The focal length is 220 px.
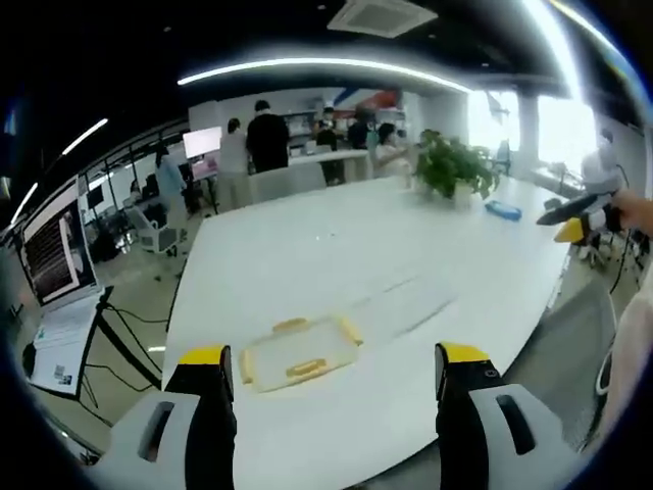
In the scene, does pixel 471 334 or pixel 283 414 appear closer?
pixel 283 414

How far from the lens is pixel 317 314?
1.305 feet

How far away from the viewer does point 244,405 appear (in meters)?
0.235

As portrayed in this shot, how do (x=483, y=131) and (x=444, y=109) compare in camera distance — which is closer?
(x=483, y=131)

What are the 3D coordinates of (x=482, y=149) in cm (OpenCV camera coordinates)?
(61.3, -39.3, 67.0)

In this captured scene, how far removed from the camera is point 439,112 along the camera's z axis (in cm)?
445.5

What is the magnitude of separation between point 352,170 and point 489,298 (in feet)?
11.873

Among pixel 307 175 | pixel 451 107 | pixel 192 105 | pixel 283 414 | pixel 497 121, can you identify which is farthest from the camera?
pixel 451 107

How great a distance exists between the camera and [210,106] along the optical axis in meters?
3.547

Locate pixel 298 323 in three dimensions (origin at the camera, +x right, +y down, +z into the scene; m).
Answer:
(-0.060, 0.135, 0.358)

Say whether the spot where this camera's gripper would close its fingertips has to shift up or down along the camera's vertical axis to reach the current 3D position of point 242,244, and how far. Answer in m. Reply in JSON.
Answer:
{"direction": "up", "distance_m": 0.053}

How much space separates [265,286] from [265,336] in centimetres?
15.4

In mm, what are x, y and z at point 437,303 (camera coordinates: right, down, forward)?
(206, 116, 383)

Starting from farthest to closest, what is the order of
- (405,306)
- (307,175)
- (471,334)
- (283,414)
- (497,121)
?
(497,121) > (307,175) > (405,306) > (471,334) > (283,414)

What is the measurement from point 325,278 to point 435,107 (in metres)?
6.112

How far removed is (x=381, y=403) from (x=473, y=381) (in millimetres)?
235

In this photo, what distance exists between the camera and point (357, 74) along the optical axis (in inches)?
148.47

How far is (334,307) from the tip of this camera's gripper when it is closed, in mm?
296

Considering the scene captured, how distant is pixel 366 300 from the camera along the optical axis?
1.377 ft

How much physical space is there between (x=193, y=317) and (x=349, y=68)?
5.159 meters

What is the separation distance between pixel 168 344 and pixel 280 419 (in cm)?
29.7

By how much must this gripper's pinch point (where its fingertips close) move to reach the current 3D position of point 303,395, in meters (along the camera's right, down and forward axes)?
(-0.040, 0.165, 0.131)

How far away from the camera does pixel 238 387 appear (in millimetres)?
263

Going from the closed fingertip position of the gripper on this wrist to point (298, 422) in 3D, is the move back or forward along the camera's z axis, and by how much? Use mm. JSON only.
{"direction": "forward", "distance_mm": 92}

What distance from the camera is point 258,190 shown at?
1.109 metres

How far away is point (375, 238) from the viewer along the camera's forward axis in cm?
64.0

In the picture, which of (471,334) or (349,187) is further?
(349,187)
